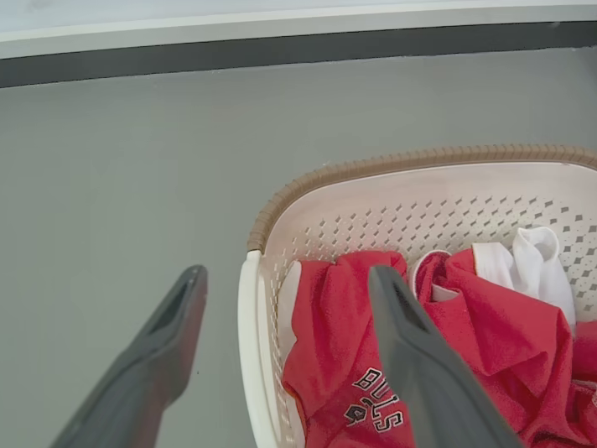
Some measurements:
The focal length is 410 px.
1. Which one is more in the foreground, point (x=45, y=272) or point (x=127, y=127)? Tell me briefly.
Closer: point (x=45, y=272)
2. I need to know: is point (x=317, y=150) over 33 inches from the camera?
no
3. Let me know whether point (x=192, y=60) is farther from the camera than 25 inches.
no
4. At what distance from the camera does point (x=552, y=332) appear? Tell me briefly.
10.9 inches, roughly.
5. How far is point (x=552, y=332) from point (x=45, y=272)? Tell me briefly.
Close to 16.9 inches.
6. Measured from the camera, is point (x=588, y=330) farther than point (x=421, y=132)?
no
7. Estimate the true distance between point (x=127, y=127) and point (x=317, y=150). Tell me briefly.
Estimated: 8.6 inches.
